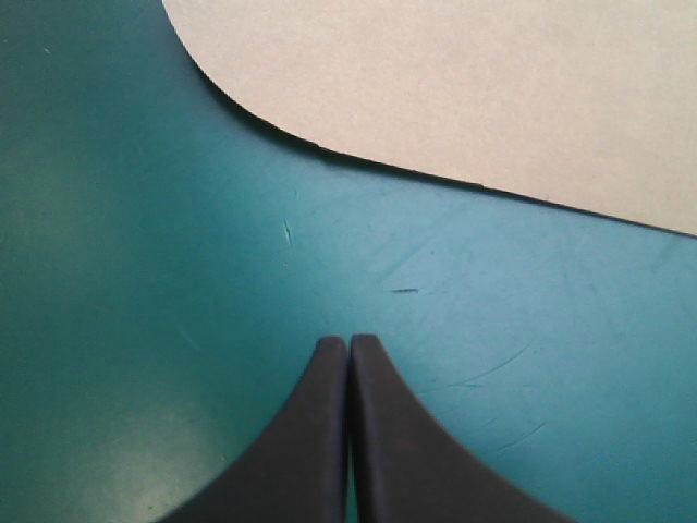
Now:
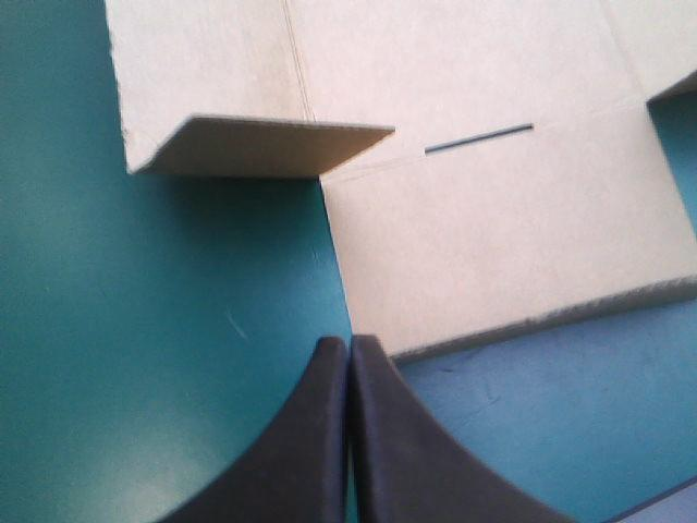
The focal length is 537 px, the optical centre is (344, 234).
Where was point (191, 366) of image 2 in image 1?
[123, 390]
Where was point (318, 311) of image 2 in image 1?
[295, 312]
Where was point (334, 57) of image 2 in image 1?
out of view
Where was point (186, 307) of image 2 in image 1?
[118, 310]
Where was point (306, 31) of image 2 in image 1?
out of view
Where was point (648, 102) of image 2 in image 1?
out of view
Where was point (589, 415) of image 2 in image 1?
[667, 452]
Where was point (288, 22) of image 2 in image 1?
out of view
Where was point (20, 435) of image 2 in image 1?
out of view
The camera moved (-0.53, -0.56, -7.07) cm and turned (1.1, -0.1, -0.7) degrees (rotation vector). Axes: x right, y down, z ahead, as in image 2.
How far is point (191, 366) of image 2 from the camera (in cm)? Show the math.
Same point in image 1: (123, 390)
Lens distortion: small
Corrected for the turn = (123, 390) rotated by (-1.1, 0.1, 0.7) degrees = (121, 398)
Shift in x = 121 - 191 = -70 px
Pixels from centre = 121 - 344 = -223 px
Depth = (focal length * move right - pixels from centre * move ahead) / shift = (537 * (-0.53) - (-223) * (-7.07)) / (-70) = (-284.61 - 1576.61) / (-70) = -1861.22 / (-70) = 26.6 cm
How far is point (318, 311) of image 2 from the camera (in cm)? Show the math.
Same point in image 1: (295, 312)
Lens distortion: small
Corrected for the turn = (295, 312) rotated by (-1.1, 0.1, 0.7) degrees = (295, 322)
Shift in x = 295 - 318 = -23 px
Pixels from centre = 295 - 344 = -49 px
Depth = (focal length * move right - pixels from centre * move ahead) / shift = (537 * (-0.53) - (-49) * (-7.07)) / (-23) = (-284.61 - 346.43) / (-23) = -631.04 / (-23) = 27.4 cm
